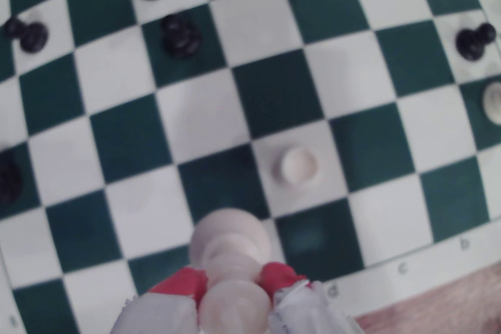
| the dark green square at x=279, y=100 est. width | 1.4 in |
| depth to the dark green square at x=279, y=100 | 8.2 in |
